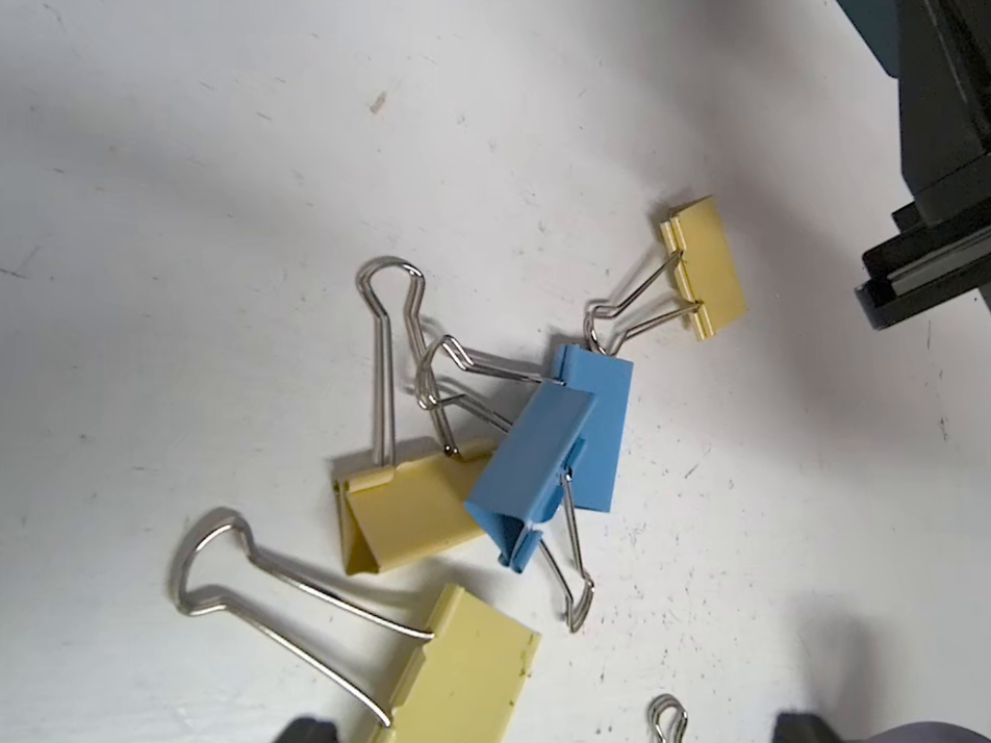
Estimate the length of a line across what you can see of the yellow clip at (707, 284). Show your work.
True span ≈ 5.1 cm
Opposite edges: (685, 207), (721, 329)
Apparent span = √((721 - 685)² + (329 - 207)²) = 127 px
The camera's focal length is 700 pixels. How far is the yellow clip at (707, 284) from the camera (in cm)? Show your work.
Depth = focal length × true span / apparent span = 700 × 5.1 / 127 = 28.1 cm
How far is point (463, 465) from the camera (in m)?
0.21
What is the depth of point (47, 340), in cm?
15.0
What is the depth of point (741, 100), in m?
0.35
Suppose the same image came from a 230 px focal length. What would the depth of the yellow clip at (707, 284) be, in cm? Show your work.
Depth = focal length × true span / apparent span = 230 × 5.1 / 127 = 9.2 cm
